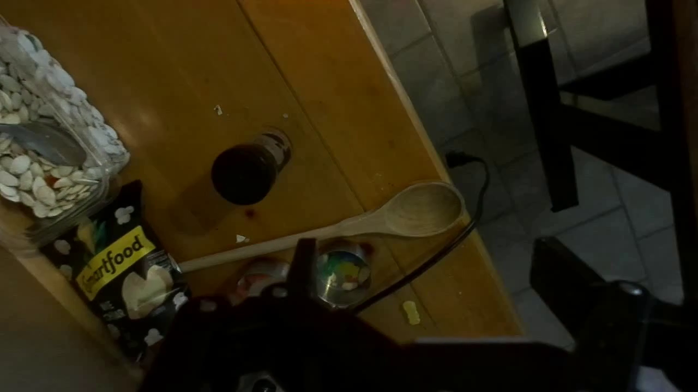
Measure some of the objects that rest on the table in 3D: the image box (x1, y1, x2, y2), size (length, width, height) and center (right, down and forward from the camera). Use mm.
dark brown bottle: [211, 127, 291, 205]; [41, 39, 101]; [-73, -31, 328] mm

